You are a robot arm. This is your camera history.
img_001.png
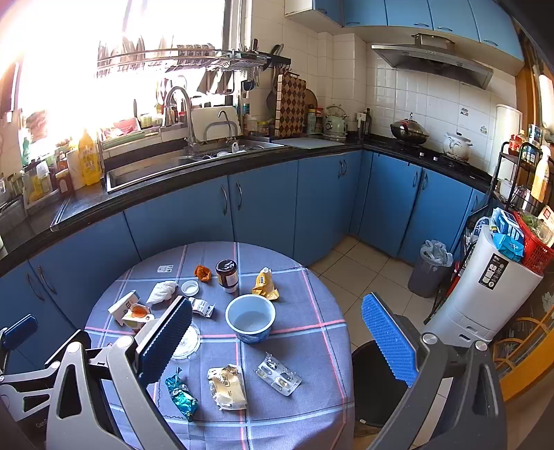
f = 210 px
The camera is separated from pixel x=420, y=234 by 122.9cm.
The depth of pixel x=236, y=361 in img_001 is 31.3cm.
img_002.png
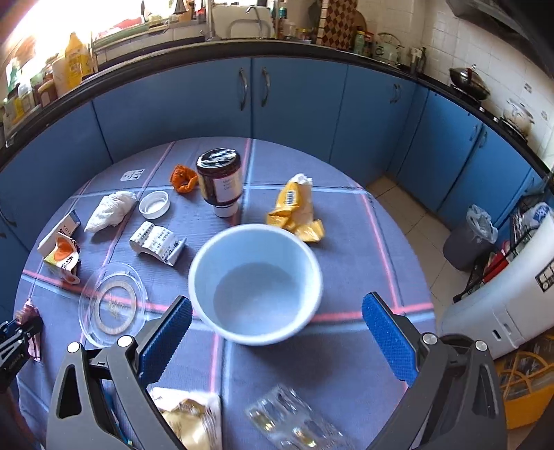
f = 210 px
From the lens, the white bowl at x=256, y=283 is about 18.4cm away.
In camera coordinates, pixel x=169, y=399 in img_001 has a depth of 23.4cm.
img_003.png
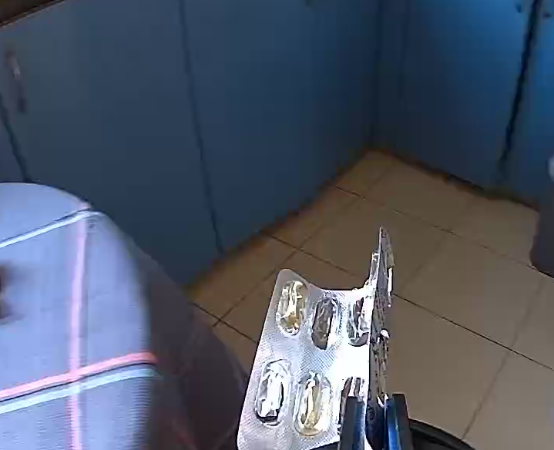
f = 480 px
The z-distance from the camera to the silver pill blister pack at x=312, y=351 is 14.7cm.
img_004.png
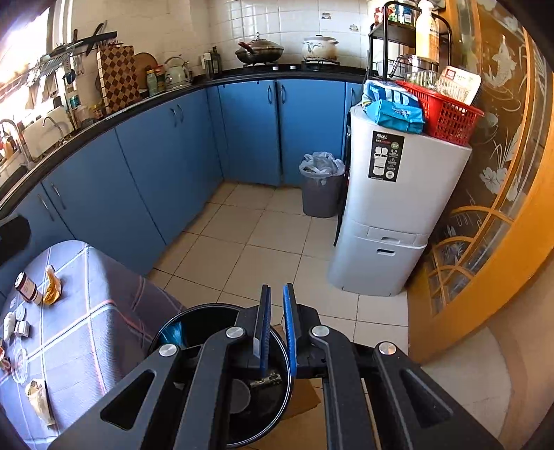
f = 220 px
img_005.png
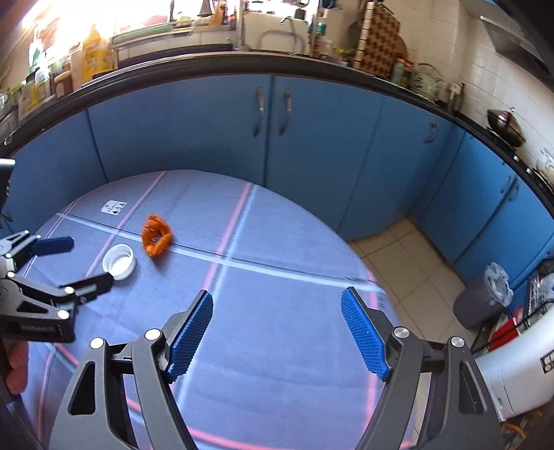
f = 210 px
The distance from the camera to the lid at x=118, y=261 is 18.5cm.
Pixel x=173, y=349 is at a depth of 6.6cm.
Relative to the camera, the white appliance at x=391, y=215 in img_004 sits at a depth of 58.0cm.
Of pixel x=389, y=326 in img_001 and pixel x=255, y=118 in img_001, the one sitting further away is pixel x=255, y=118 in img_001.
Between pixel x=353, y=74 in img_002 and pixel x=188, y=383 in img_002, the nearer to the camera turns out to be pixel x=188, y=383 in img_002.
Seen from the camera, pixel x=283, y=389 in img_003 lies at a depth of 14.1cm.
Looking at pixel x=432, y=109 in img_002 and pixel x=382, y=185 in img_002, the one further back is pixel x=382, y=185 in img_002.
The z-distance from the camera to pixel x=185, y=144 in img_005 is 37.2cm.
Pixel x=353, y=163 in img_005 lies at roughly 63.6cm from the camera.
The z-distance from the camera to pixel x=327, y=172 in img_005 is 61.8cm.
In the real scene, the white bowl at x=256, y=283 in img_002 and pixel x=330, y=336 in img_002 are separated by 7.9cm, point to point.
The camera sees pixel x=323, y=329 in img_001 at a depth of 37.0cm.
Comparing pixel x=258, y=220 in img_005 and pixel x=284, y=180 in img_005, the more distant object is pixel x=284, y=180 in img_005.
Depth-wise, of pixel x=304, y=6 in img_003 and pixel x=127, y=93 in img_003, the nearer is pixel x=127, y=93 in img_003.
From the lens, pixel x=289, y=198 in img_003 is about 130.9cm away.
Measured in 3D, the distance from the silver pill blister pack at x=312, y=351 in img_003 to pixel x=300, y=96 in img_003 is 109.0cm.
